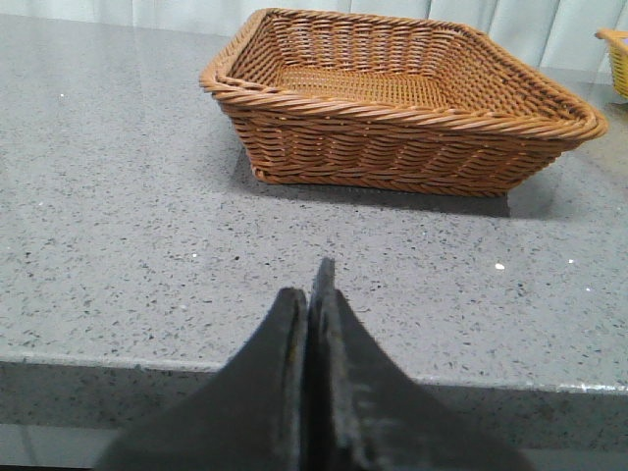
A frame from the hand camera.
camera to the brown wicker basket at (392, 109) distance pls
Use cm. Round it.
approx. 26 cm
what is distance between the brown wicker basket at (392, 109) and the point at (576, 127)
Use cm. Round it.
approx. 10 cm
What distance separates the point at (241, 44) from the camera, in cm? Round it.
approx. 37 cm
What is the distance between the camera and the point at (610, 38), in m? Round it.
approx. 0.57 m
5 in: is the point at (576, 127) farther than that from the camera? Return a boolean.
true
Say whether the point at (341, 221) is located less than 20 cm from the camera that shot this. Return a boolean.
false
